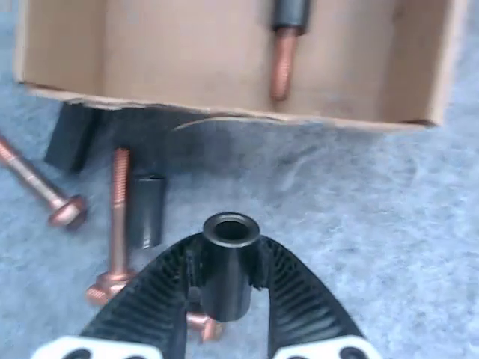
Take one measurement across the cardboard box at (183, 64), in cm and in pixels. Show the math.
True span ~ 15.3 cm
Edges: (15, 64), (453, 64)
Apparent span = 453 - 15 = 438 px
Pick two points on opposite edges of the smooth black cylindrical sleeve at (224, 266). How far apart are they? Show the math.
True span ~ 1.8 cm
Edges: (200, 264), (253, 270)
Apparent span = sqrt((253 - 200)**2 + (270 - 264)**2) = 53 px
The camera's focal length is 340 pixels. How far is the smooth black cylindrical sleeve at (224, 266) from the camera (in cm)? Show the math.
Depth = focal length * true span / apparent span = 340 * 1.8 / 53 = 11.5 cm
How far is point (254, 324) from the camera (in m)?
0.18
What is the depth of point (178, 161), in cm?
17.6
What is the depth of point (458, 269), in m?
0.17
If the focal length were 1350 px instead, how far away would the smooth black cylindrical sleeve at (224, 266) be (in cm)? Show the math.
Depth = focal length * true span / apparent span = 1350 * 1.8 / 53 = 45.8 cm
